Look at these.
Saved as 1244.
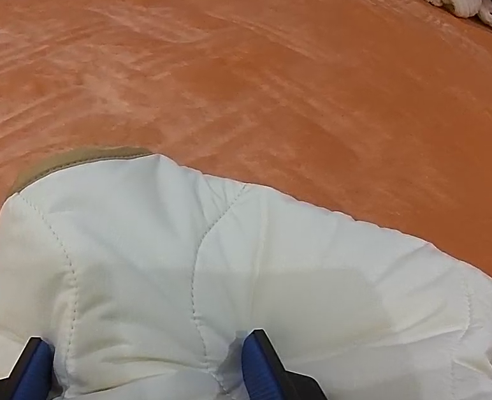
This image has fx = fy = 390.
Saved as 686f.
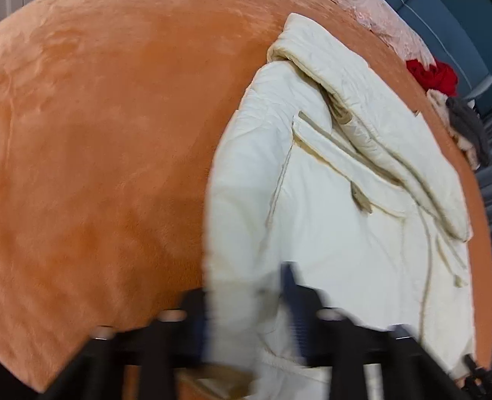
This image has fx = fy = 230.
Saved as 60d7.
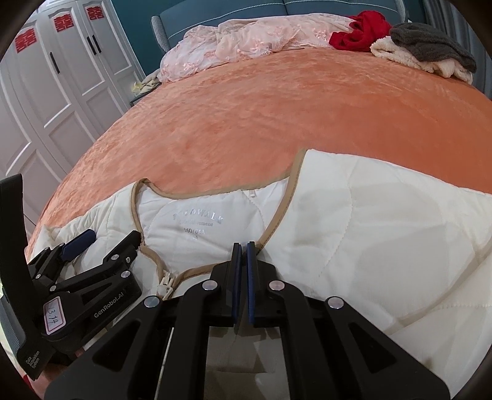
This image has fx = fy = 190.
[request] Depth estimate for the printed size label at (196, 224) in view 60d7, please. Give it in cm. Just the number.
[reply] 13.6
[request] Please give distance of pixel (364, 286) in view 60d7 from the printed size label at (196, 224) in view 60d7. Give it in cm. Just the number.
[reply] 11.7
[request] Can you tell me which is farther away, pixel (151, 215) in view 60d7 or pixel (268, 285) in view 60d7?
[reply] pixel (151, 215) in view 60d7
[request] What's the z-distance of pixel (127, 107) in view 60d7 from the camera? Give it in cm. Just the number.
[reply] 125.3
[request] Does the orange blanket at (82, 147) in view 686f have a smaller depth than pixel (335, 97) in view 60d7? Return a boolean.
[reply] True
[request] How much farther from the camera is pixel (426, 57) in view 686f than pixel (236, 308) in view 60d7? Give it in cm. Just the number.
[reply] 81.4
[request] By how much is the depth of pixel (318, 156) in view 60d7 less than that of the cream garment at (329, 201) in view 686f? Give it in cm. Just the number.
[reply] 3.4
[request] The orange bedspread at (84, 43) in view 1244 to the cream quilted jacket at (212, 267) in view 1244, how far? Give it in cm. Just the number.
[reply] 25.0
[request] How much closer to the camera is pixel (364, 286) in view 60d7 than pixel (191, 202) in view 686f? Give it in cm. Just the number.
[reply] 6.3
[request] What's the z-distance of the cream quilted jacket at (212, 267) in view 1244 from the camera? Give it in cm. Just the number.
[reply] 12.5
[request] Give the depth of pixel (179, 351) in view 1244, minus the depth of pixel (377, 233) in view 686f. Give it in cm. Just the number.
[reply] -8.1
